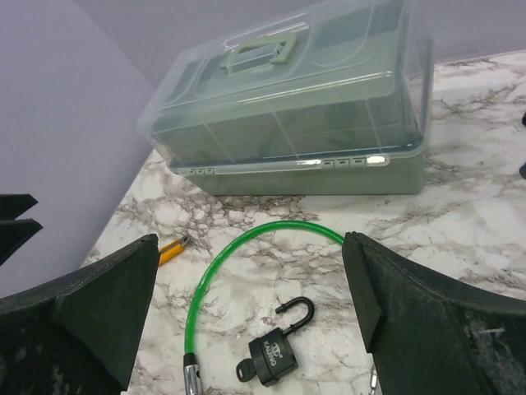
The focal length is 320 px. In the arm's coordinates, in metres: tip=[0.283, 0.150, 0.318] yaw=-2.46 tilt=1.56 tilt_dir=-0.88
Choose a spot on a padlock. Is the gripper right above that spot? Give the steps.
Padlock: at (273, 361)
Spot straight below the gripper: (385, 369)
Error right in the image: about -0.127 m
Error up in the image: about 0.017 m
Image right, in the arm's axes = (cos(yaw), sin(yaw)) = (cos(-2.46), sin(-2.46)) = (-0.777, -0.630)
Image up, in the arm's axes = (-sin(yaw), cos(yaw)) = (0.630, -0.777)
Move = error right * image right + error up * image up = -0.127 * (-0.777, -0.630) + 0.017 * (0.630, -0.777) = (0.109, 0.067) m
New position = tip + move = (0.283, 0.150) + (0.109, 0.067) = (0.392, 0.217) m
Length of the move = sqrt(0.109^2 + 0.067^2) = 0.128 m
Lined up (within 0.02 m)? 0.128 >= 0.02, so no
